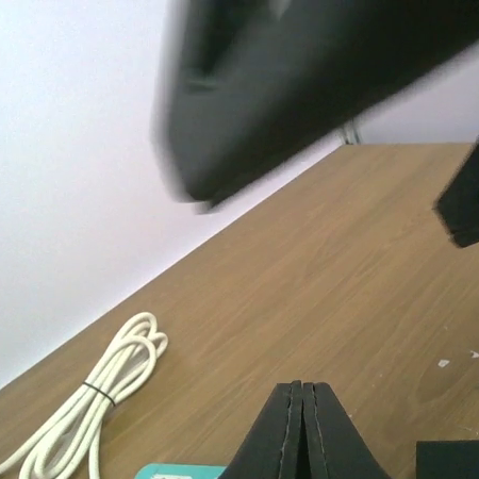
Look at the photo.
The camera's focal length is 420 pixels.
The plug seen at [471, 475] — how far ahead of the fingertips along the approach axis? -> 0.064 m.
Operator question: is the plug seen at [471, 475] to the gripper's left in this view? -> No.
